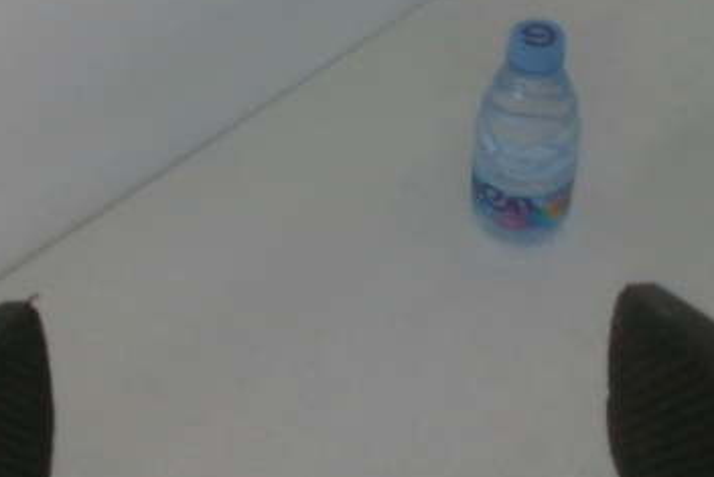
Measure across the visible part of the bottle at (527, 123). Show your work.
True size: about 6.1 cm
Edges: (477, 119), (578, 128)
Size in the image = sqrt((578 - 477)^2 + (128 - 119)^2) = 101 px
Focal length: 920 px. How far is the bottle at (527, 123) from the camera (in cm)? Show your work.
Distance = focal length * true size / size in the image = 920 * 6.1 / 101 = 55.6 cm
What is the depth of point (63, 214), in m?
0.68
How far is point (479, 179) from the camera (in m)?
0.59
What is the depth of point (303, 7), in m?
0.72
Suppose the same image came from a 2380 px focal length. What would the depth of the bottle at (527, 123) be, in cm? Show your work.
Distance = focal length * true size / size in the image = 2380 * 6.1 / 101 = 143.7 cm
